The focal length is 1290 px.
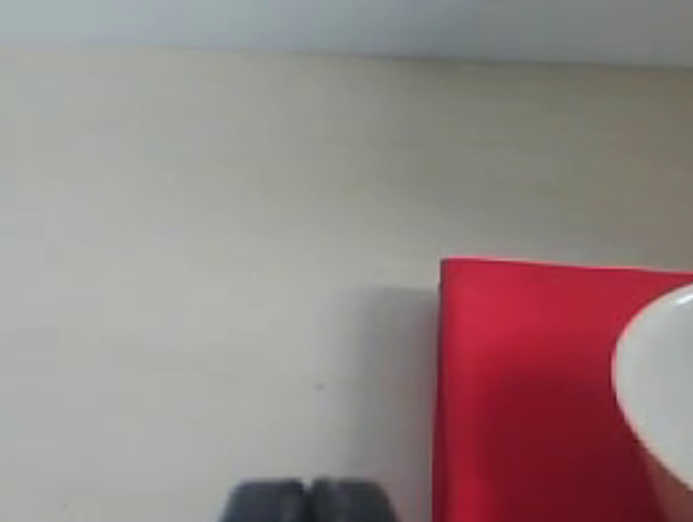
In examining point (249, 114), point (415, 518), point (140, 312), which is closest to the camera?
point (415, 518)

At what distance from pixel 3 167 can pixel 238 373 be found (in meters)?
0.152

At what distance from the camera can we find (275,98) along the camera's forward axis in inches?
19.56

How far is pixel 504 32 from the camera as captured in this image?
51.5 centimetres

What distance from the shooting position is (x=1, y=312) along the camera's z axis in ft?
1.253

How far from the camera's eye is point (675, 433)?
30.5 cm

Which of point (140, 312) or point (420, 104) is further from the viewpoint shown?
point (420, 104)

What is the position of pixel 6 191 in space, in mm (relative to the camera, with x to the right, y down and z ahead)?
(-117, -24, 442)

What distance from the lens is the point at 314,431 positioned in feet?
1.096

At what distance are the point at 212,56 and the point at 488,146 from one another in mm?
135

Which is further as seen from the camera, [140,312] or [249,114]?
[249,114]

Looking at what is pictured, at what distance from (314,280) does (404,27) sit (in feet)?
0.542

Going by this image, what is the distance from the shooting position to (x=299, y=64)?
0.521 metres

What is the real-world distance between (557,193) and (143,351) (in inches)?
5.96

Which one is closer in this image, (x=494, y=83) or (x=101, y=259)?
(x=101, y=259)

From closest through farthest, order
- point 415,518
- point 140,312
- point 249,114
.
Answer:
1. point 415,518
2. point 140,312
3. point 249,114

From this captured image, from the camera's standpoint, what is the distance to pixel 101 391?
0.349m

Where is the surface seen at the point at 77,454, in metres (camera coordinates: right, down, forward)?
(-0.068, 0.049, 0.328)

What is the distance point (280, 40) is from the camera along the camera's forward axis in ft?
1.734

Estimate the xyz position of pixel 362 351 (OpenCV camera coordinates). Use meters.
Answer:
(0.004, 0.025, 0.361)

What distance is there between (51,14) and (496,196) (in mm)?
217

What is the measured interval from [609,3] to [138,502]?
0.290 meters

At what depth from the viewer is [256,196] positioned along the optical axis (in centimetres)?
43.4
